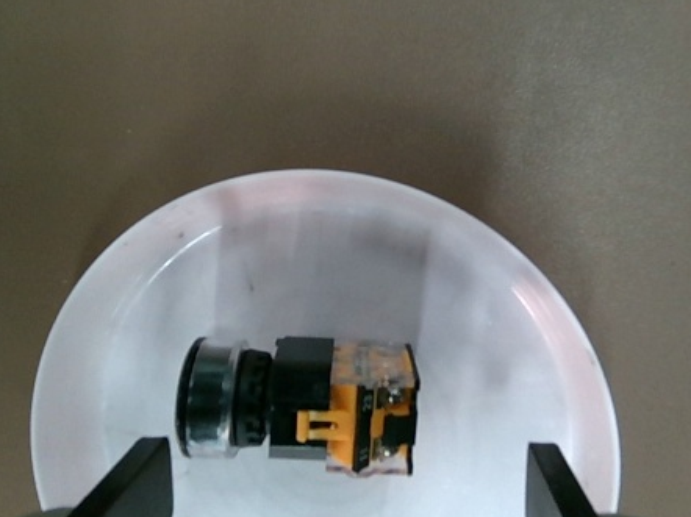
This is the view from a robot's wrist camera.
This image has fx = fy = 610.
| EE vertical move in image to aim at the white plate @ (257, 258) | up |
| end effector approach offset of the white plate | 3.6 cm |
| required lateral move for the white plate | left |
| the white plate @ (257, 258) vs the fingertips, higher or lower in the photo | higher |
